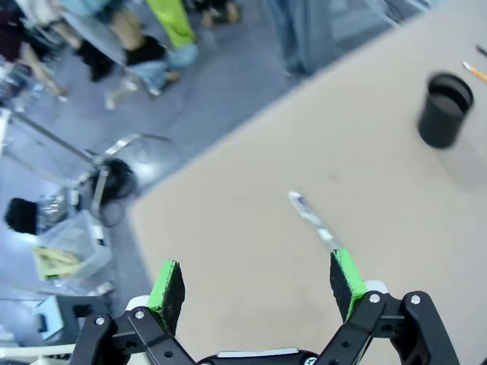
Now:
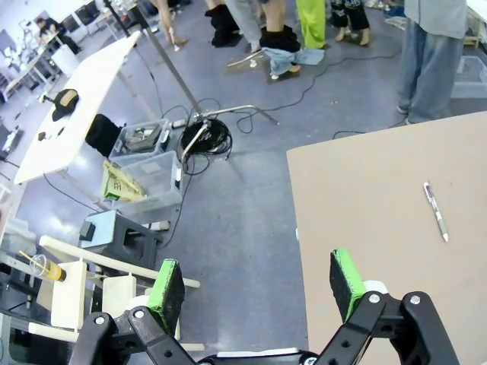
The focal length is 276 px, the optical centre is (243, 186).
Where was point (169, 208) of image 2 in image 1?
[105, 268]
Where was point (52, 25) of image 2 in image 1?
out of view
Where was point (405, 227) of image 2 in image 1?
[281, 265]
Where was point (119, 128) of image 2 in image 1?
[35, 204]
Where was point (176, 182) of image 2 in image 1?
[100, 241]
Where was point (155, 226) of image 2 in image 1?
[101, 291]
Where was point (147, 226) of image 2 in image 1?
[93, 293]
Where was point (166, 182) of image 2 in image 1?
[92, 242]
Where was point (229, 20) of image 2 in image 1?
[96, 52]
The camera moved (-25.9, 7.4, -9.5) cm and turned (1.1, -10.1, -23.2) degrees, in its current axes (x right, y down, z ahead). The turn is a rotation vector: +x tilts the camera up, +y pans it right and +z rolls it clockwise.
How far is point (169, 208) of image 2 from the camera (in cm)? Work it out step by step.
Same point in image 1: (105, 268)
Lens distortion: too large to triangulate
Estimated depth ≈ 185.3 cm
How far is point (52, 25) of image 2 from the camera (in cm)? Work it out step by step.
Same point in image 1: out of view, so can't triangulate
Estimated depth ≈ 433.9 cm
